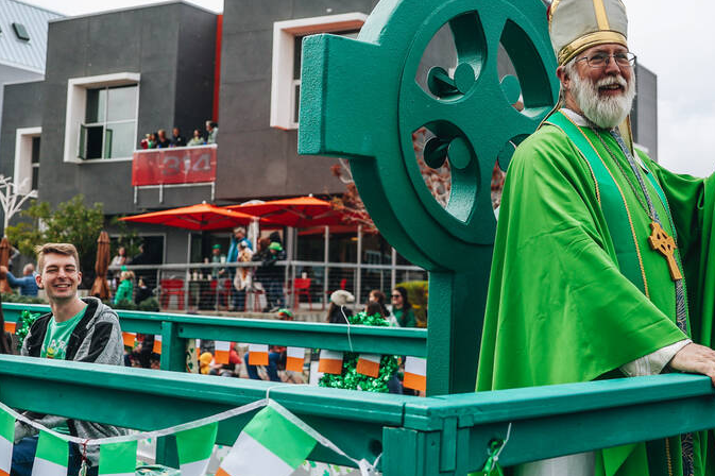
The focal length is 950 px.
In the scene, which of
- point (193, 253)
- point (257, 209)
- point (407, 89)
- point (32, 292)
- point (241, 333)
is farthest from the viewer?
point (193, 253)

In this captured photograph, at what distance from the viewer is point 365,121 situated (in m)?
2.72

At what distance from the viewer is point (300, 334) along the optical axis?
4745 mm

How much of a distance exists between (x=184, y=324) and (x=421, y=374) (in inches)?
50.6

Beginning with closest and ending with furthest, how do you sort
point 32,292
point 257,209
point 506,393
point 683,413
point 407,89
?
point 506,393, point 683,413, point 407,89, point 32,292, point 257,209

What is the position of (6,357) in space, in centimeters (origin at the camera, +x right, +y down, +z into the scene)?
(-91, 31, 244)

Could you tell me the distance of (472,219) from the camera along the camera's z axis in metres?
3.07

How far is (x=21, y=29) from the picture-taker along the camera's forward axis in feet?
111

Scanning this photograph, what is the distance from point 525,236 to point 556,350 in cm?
32

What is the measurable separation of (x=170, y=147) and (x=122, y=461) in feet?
67.2

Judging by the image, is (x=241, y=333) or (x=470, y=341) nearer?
(x=470, y=341)

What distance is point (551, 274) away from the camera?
2457 mm

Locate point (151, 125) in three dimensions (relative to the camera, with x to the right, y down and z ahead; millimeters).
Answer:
(-4955, -2690, 22851)

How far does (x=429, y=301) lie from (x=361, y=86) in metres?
0.72

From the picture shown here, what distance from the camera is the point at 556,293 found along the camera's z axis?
244cm

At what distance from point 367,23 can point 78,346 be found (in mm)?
2076

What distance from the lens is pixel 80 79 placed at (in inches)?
931

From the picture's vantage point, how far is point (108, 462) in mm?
1997

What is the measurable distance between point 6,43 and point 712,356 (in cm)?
3411

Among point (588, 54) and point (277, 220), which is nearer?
point (588, 54)

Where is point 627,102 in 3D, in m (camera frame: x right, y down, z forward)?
(0.82, -0.41, 2.97)

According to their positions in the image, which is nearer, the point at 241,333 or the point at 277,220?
the point at 241,333

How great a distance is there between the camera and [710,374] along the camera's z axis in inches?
82.9
